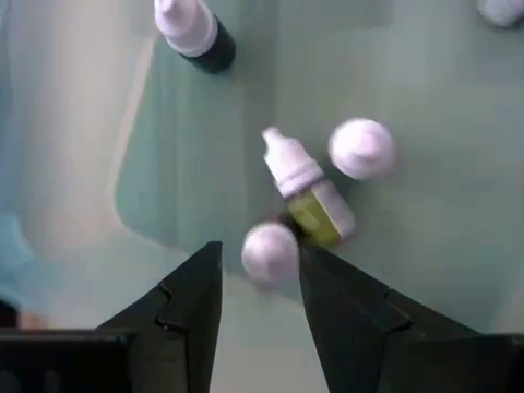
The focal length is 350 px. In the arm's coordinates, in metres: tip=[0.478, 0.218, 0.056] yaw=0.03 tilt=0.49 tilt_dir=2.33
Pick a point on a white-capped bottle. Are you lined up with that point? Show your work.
White-capped bottle: at (268, 251)
Where the gripper would land: (270, 259)
Gap right in the image ≈ -0.001 m
Gap up in the image ≈ 0.003 m
Image right, in the arm's axes = (cos(yaw), sin(yaw)) = (cos(0.03), sin(0.03)) = (1.000, 0.030)
Image up, in the arm's axes = (-sin(yaw), cos(yaw)) = (-0.030, 1.000)
Move = gap right * image right + gap up * image up = -0.001 * (1.000, 0.030) + 0.003 * (-0.030, 1.000) = (-0.001, 0.003) m
New position = tip + move = (0.478, 0.218) + (-0.001, 0.003) = (0.477, 0.221) m
Distance to move = sqrt((-0.001)^2 + 0.003^2) = 0.003 m
Lined up (within 0.02 m)? 0.003 < 0.02, so yes
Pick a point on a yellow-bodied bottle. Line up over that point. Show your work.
Yellow-bodied bottle: at (312, 195)
Where the gripper would land: (270, 259)
Gap right in the image ≈ 0.011 m
Gap up in the image ≈ 0.021 m
Image right, in the arm's axes = (cos(yaw), sin(yaw)) = (cos(0.03), sin(0.03)) = (1.000, 0.030)
Image up, in the arm's axes = (-sin(yaw), cos(yaw)) = (-0.030, 1.000)
Move = gap right * image right + gap up * image up = 0.011 * (1.000, 0.030) + 0.021 * (-0.030, 1.000) = (0.010, 0.021) m
New position = tip + move = (0.478, 0.218) + (0.010, 0.021) = (0.488, 0.239) m
Distance to move = sqrt(0.010^2 + 0.021^2) = 0.023 m
Lined up before moving (within 0.02 m)? 0.023 >= 0.02, so no
